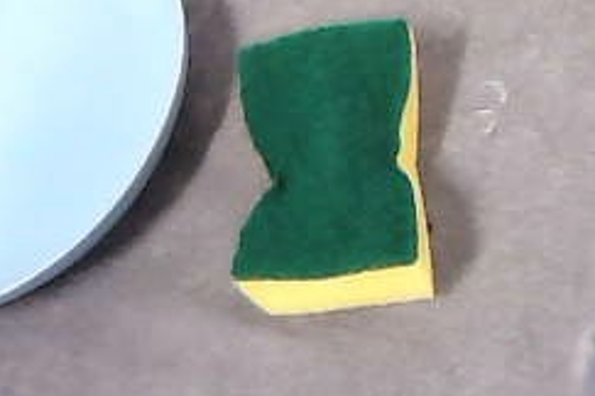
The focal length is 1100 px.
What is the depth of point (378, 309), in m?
0.386
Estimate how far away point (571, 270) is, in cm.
36.7
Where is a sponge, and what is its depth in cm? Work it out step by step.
Location: (331, 238)
Opposite edges: (314, 30), (335, 308)
Span in pixels = sqrt((335 - 314)^2 + (308 - 30)^2) = 279 px
Actual span: about 10.2 cm
Distance from the camera = focal length * actual span / span in pixels = 1100 * 10.2 / 279 = 40.2 cm
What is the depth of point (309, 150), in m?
0.387
